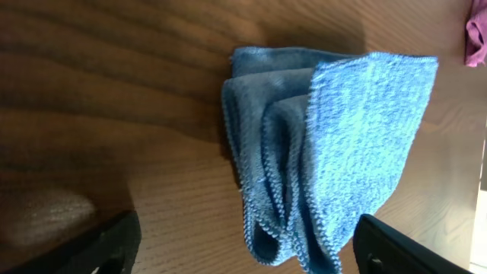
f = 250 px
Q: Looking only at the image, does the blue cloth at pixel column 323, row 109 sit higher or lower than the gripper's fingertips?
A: In the image, the blue cloth at pixel column 323, row 109 appears higher than the gripper's fingertips.
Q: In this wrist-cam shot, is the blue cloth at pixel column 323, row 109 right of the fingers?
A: Yes.
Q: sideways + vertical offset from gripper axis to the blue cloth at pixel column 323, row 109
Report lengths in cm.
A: It's 3.6 cm to the right and 3.5 cm up.
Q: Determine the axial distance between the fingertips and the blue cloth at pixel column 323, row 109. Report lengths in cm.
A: Roughly 3.4 cm ahead of the tips.
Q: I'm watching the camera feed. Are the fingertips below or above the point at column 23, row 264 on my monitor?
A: The fingertips appear above the point at column 23, row 264 in the image.
